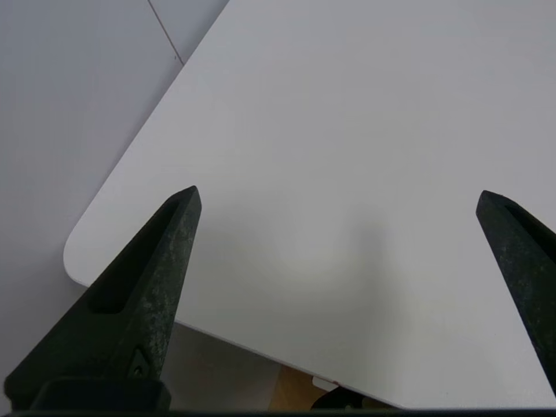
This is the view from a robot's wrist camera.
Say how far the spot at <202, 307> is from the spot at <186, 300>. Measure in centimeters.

1 cm

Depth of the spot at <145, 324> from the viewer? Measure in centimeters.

8 cm

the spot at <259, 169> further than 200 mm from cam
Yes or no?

Yes

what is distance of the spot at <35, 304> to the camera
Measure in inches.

9 in

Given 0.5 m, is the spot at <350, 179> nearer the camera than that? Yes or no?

Yes

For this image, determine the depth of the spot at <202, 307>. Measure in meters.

0.21 m

